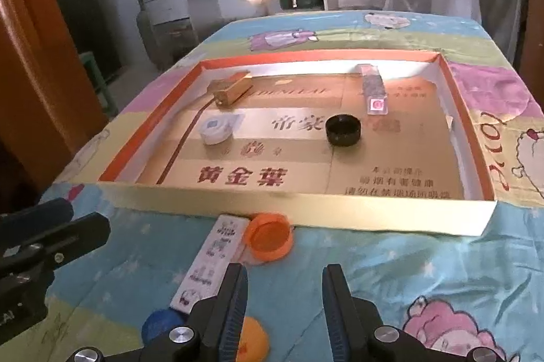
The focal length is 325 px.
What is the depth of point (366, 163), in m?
0.249
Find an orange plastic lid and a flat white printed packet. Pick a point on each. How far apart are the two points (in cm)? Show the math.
Orange plastic lid: pixel (270, 238), depth: about 20.7 cm
Flat white printed packet: pixel (209, 266), depth: about 19.6 cm
Difference across the image: about 4.1 cm
Depth difference = 20.7 - 19.6 = 1.1 cm
Distance = sqrt(difference across the image^2 + depth difference^2) = sqrt(4.1^2 + 1.1^2) = 4.2 cm
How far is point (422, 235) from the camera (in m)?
0.193
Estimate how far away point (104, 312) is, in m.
0.190
